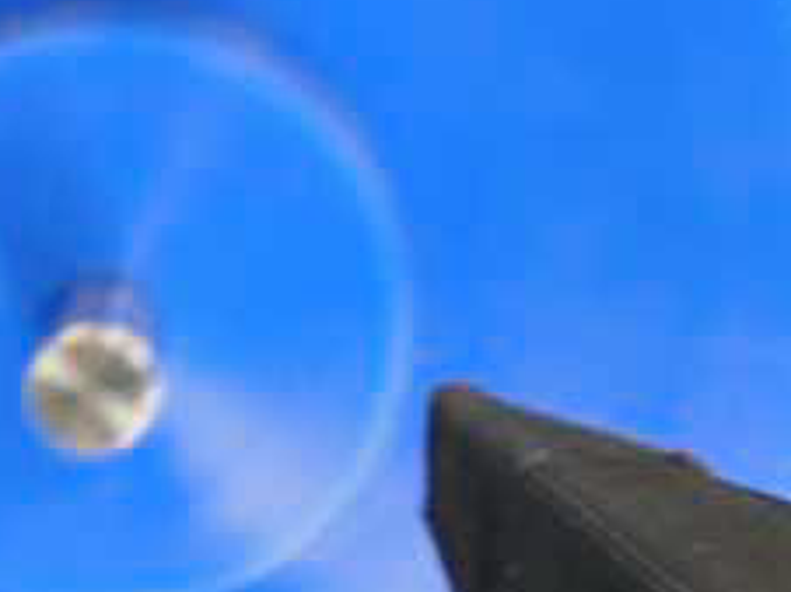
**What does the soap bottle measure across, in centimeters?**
no soap bottle in this image

